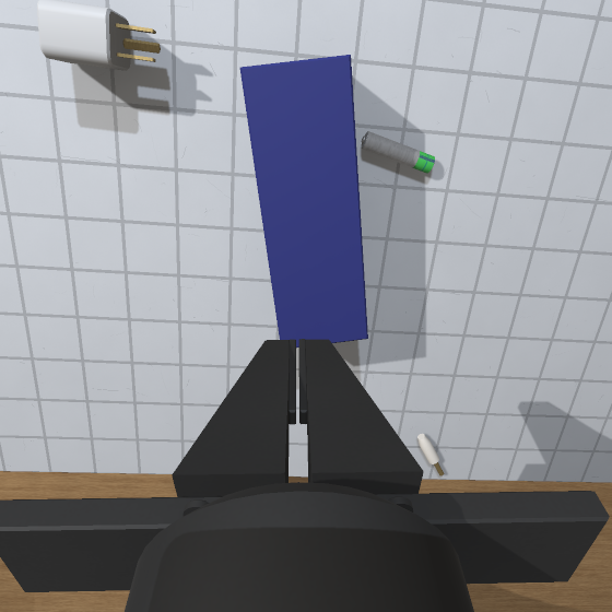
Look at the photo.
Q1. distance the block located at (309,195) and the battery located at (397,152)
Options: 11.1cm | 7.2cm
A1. 7.2cm

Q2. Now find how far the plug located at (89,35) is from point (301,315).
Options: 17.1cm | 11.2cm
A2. 17.1cm

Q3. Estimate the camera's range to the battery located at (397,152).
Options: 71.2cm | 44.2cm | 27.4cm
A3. 27.4cm

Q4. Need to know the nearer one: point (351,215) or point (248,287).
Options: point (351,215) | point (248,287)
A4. point (351,215)

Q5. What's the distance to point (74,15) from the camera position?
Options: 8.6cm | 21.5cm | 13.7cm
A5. 21.5cm

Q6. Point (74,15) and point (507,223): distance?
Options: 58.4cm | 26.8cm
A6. 26.8cm

